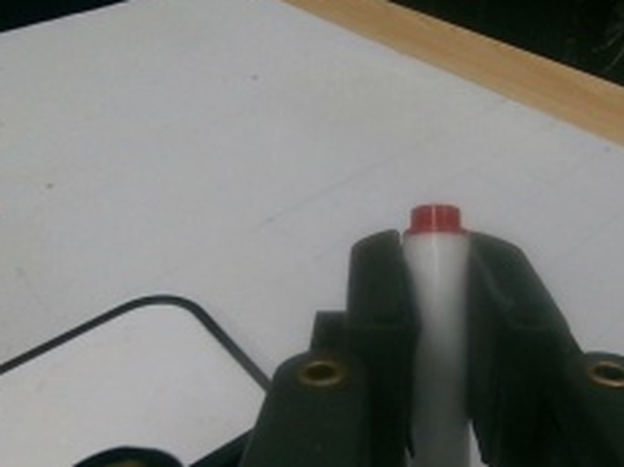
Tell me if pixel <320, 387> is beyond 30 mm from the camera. Yes.
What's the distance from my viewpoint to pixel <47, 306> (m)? The z-distance from the camera to pixel <47, 306> is 0.204 m.
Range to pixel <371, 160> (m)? The estimated depth of pixel <371, 160> from the camera is 0.263 m.
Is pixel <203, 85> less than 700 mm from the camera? Yes.
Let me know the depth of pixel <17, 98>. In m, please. The depth of pixel <17, 98> is 0.326 m.
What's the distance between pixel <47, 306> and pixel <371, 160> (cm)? The Euclidean distance from pixel <47, 306> to pixel <371, 160> measures 14.0 cm.
